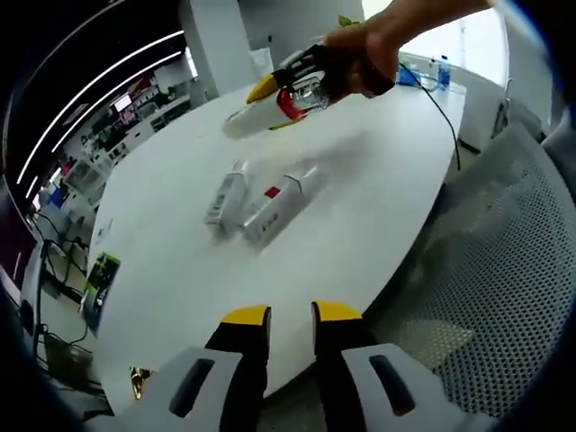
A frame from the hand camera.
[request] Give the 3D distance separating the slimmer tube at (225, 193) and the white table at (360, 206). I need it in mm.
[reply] around 159 mm
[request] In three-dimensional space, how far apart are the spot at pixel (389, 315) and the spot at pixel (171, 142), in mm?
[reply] around 728 mm
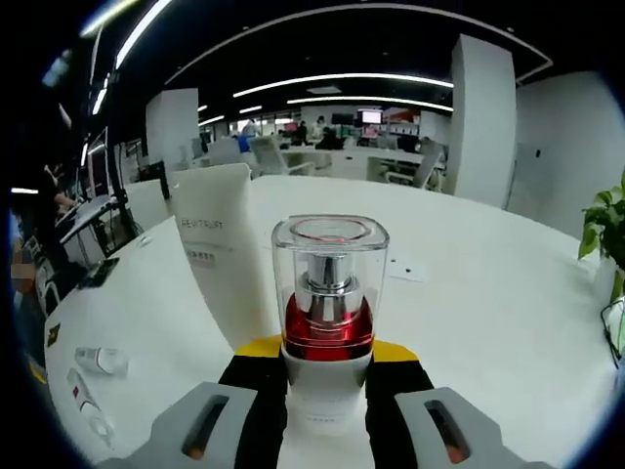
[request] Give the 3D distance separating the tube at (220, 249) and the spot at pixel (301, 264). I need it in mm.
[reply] around 49 mm
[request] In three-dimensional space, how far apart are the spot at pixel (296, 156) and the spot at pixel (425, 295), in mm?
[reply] around 2281 mm
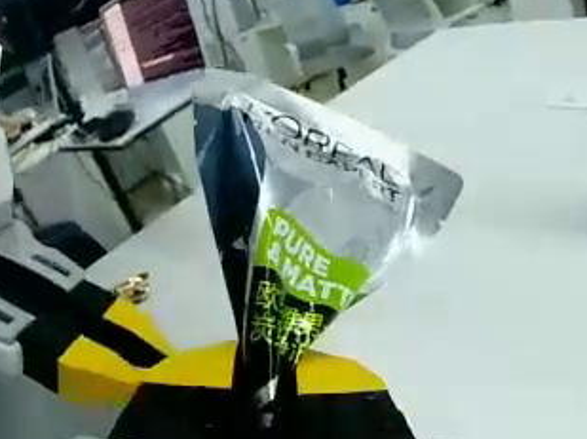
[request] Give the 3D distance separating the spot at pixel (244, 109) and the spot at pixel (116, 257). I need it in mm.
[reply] around 481 mm
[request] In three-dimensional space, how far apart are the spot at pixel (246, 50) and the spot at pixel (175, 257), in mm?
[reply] around 3448 mm
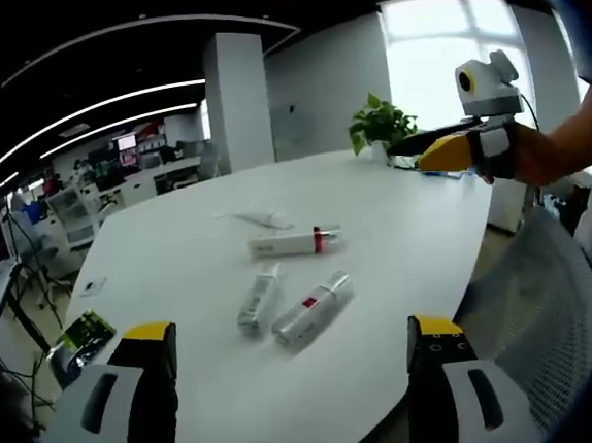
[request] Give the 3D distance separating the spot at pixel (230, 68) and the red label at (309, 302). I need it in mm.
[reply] around 3069 mm
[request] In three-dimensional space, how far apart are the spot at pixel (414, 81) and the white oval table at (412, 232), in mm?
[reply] around 2257 mm
